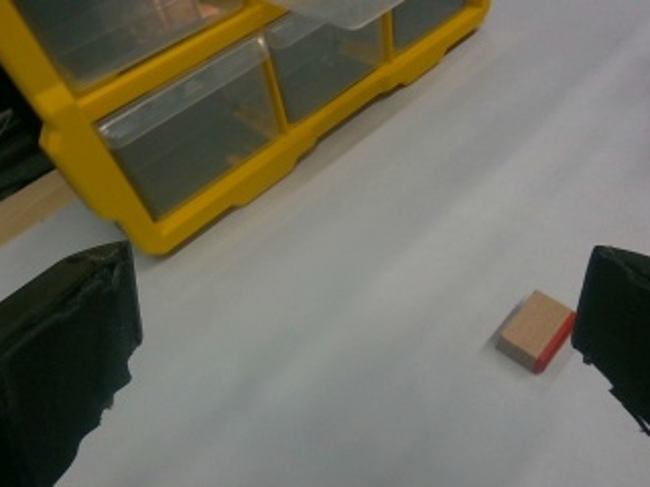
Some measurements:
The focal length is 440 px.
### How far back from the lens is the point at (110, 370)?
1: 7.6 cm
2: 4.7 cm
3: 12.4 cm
1

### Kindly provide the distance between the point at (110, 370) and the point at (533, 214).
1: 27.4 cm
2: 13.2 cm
1

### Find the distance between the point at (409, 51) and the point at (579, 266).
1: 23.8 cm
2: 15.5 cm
1

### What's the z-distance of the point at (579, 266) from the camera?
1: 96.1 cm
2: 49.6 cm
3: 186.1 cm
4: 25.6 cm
4

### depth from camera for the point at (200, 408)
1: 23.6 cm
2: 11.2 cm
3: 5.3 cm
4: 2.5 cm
1

